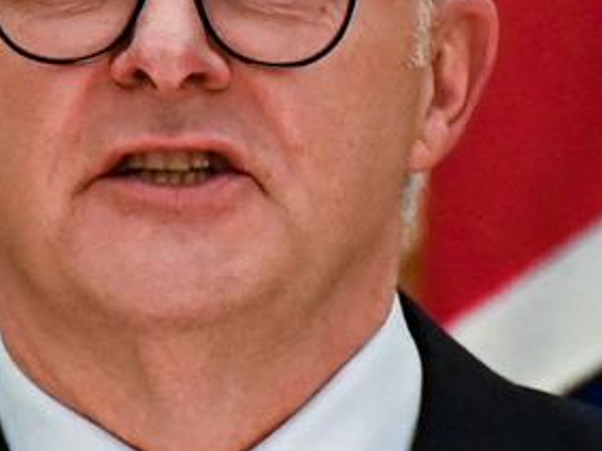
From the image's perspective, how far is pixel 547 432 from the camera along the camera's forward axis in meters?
5.65

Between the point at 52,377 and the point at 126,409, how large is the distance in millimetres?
91

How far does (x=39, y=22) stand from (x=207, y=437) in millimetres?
399

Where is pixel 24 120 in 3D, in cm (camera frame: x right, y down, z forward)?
(-23, -9, 531)

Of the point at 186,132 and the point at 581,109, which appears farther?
the point at 581,109

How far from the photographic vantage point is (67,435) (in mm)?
5455

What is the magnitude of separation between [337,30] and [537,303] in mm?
2867

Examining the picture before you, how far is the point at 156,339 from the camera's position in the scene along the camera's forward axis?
5.34 meters

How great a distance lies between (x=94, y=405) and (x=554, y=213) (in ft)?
8.89

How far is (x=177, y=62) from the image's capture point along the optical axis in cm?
509

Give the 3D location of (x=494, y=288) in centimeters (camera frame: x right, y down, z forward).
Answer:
(25, 8, 817)

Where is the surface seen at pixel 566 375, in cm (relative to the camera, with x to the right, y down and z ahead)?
(34, 19, 819)

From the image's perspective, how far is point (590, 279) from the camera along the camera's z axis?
26.8 ft

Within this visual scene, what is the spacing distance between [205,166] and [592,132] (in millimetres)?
2902

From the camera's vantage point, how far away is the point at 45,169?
17.3 feet

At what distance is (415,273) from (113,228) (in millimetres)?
3880

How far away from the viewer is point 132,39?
512 cm

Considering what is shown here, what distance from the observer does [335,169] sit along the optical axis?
17.4ft

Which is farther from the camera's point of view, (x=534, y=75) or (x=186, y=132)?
(x=534, y=75)

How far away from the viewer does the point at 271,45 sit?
205 inches
